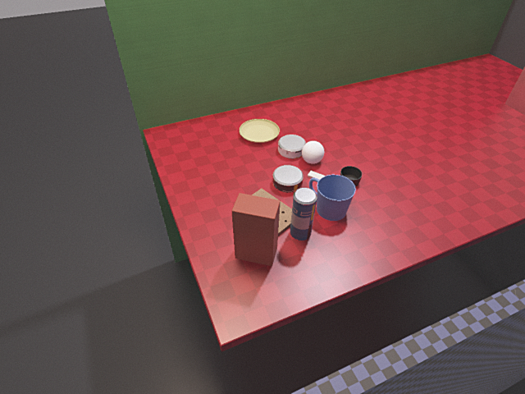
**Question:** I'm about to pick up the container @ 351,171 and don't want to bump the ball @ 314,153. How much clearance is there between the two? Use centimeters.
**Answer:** approximately 7 cm

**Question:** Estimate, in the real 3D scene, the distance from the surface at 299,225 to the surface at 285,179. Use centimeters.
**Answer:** approximately 19 cm

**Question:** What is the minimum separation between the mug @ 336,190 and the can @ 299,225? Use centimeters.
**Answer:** approximately 5 cm

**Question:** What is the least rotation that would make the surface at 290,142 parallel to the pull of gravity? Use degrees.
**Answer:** approximately 90 degrees

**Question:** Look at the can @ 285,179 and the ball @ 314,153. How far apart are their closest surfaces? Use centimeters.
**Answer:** approximately 5 cm

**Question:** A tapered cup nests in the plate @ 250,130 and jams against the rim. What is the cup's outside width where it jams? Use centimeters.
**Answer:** approximately 13 cm

